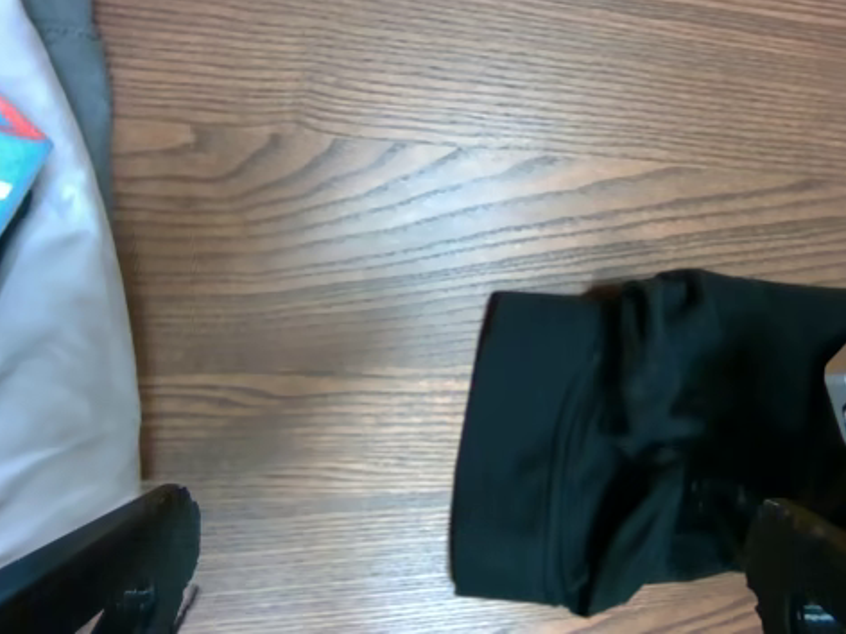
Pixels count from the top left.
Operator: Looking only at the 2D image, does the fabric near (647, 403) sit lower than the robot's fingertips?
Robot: No
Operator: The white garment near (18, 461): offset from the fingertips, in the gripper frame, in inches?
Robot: Left by 7.0 in / down by 3.1 in / forward by 4.1 in
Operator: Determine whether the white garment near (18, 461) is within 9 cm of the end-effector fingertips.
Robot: No
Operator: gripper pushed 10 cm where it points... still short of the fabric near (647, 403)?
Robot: Yes
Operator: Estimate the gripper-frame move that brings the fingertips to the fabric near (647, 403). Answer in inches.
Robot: Right by 3.9 in / down by 4.8 in / forward by 8.2 in
